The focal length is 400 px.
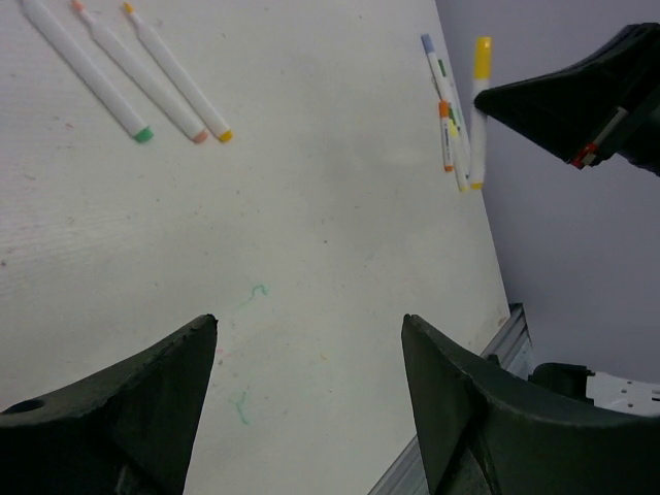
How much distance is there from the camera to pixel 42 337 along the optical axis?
0.701 ft

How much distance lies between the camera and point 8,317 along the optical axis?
8.05 inches

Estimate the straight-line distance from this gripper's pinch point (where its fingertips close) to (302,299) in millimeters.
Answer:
218

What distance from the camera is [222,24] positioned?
34.0 centimetres

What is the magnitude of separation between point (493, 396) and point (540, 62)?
77.1 cm

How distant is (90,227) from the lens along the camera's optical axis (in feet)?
0.79

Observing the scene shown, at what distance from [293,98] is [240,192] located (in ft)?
0.41

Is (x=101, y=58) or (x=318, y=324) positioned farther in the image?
(x=318, y=324)

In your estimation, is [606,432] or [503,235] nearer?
[606,432]

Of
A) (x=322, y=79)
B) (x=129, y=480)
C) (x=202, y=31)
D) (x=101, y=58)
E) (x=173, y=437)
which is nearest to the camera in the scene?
(x=129, y=480)

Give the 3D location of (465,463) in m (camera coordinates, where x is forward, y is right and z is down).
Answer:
(0.083, 0.027, 0.044)

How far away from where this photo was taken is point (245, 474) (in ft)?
0.96

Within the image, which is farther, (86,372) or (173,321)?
(173,321)

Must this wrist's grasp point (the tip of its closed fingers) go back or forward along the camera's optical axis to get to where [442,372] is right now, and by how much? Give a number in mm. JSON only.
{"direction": "back", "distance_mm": 50}

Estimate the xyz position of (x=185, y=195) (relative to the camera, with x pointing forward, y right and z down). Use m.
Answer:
(0.291, -0.110, -0.040)

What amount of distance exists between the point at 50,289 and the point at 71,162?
0.08m

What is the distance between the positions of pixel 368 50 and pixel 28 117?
40.8 cm

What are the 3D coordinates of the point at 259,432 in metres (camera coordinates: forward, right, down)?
(0.308, -0.059, 0.140)

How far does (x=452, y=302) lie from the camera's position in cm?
59.1

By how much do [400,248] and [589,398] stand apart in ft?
0.93

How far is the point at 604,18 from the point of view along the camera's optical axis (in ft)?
2.03

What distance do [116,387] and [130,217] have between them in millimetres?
205

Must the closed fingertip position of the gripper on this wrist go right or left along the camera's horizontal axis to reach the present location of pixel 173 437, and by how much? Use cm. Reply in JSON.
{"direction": "left", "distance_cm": 3.4}

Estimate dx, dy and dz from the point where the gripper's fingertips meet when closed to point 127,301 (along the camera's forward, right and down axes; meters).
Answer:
(0.101, -0.122, 0.007)

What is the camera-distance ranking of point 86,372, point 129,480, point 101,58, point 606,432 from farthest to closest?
point 101,58 → point 86,372 → point 129,480 → point 606,432

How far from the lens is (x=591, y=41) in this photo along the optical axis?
0.64 meters

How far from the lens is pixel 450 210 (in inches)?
24.82
